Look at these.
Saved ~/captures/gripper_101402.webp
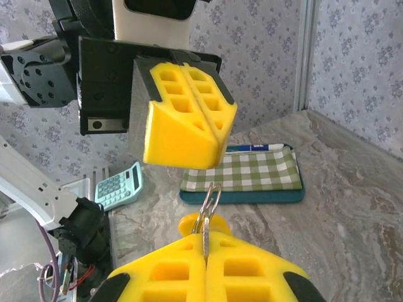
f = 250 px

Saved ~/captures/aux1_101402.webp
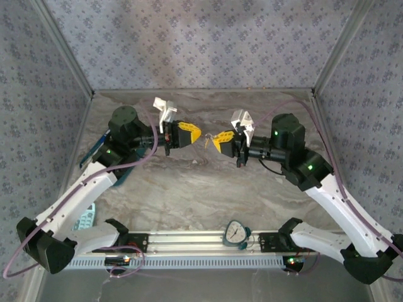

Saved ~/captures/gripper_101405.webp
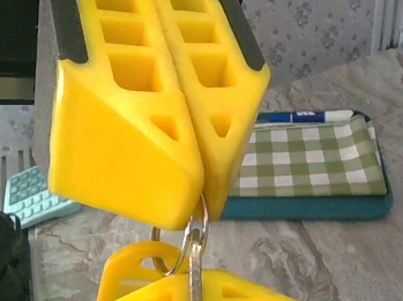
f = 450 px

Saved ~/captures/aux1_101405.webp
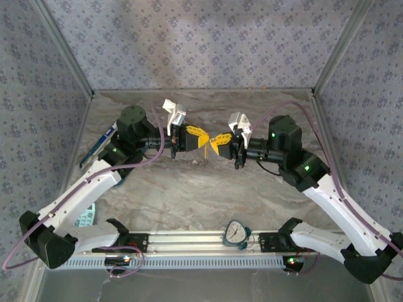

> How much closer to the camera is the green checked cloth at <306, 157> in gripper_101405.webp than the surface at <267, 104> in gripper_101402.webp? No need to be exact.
24 cm
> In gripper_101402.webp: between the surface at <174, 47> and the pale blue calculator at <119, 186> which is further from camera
the pale blue calculator at <119, 186>
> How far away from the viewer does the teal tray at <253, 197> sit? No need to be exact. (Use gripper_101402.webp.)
about 59 cm
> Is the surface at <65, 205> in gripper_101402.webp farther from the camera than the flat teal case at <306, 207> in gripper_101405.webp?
no
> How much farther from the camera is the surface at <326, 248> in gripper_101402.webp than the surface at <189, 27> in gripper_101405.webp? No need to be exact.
36 cm
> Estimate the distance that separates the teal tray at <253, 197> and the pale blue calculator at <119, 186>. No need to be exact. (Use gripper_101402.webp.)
about 36 cm
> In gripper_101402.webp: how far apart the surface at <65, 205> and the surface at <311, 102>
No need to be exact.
about 84 cm
